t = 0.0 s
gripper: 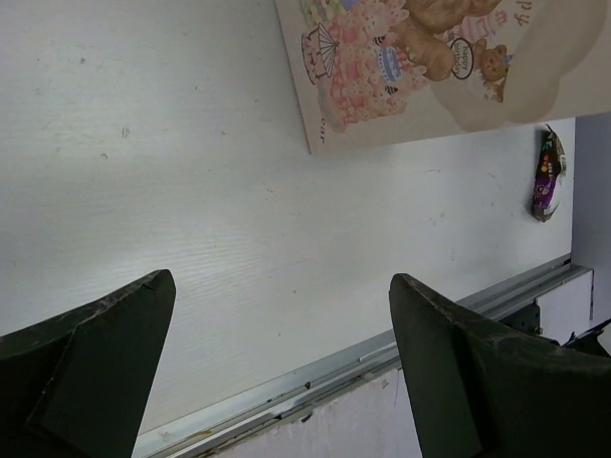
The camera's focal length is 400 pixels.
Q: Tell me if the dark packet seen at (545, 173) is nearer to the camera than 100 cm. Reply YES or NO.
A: YES
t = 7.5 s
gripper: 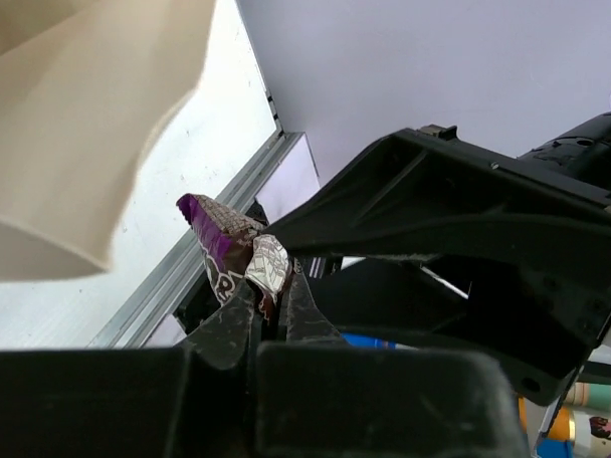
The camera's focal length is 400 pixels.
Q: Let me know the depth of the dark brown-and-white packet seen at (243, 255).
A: Approx. 13.8 cm
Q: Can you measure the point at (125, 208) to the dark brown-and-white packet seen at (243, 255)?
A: Approx. 26.4 cm
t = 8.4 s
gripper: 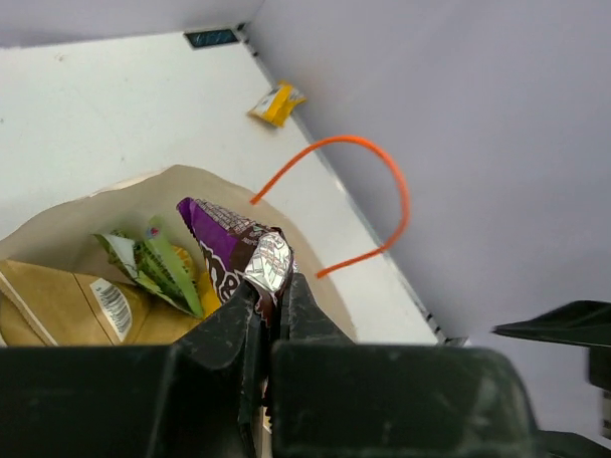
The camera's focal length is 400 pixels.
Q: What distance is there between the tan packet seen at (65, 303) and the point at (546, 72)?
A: Approx. 59.2 cm
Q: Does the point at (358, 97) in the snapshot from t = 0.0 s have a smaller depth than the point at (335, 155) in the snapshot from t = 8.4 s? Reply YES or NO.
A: YES
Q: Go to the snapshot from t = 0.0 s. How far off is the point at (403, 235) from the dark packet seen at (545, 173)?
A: Approx. 27.1 cm
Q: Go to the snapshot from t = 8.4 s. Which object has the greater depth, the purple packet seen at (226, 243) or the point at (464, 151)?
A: The point at (464, 151)
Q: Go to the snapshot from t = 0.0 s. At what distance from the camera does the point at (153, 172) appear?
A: Approx. 25.7 cm
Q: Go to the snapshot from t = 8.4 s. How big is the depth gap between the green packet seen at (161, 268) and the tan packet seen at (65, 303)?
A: Approx. 7.6 cm
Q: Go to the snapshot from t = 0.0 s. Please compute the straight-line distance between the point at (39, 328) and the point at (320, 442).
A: Approx. 33.4 cm
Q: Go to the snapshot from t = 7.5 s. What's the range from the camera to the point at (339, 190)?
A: Approx. 17.3 cm
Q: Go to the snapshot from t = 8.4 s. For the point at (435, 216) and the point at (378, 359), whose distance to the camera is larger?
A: The point at (435, 216)
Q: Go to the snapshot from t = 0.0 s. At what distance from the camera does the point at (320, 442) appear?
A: Approx. 36.2 cm
